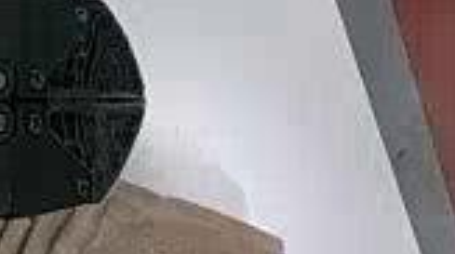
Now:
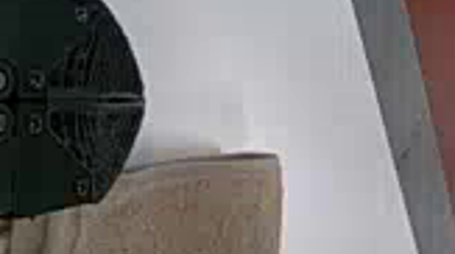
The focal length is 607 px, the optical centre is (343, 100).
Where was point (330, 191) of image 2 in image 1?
[319, 172]
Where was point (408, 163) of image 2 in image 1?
[405, 163]
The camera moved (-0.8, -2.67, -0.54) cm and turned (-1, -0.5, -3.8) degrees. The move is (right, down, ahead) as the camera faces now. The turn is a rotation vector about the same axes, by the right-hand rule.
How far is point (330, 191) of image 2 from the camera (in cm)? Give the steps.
In image 1: (319, 172)
Lens distortion: small
Corrected for the turn = (319, 172) rotated by (1, 0.5, 3.8) degrees = (320, 160)
Shift in y = 160 - 191 = -31 px
Pixels from centre = 160 - 100 = 60 px
Depth = (focal length * move down - pixels from centre * move ahead) / shift = (607 * (-2.67) - 60 * (-0.54)) / (-31) = (-1620.69 - (-32.4)) / (-31) = -1588.29 / (-31) = 51.2 cm
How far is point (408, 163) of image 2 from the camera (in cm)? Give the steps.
In image 1: (405, 163)
Lens distortion: small
Corrected for the turn = (405, 163) rotated by (1, 0.5, 3.8) degrees = (406, 157)
Shift in y = 157 - 163 = -6 px, too small to triangulate
Depth: about 248.1 cm
